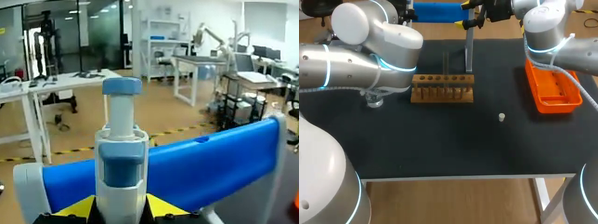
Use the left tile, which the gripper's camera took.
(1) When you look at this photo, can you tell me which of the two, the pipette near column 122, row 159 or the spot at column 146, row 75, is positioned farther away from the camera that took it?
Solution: The spot at column 146, row 75.
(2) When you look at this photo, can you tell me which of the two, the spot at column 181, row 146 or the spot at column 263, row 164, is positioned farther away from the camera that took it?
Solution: The spot at column 263, row 164.
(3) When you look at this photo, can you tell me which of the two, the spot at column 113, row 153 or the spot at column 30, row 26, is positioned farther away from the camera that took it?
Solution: The spot at column 30, row 26.
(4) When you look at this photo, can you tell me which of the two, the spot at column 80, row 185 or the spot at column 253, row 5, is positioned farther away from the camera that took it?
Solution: The spot at column 253, row 5.
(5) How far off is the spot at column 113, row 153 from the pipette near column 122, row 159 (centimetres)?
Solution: 0.5 centimetres.
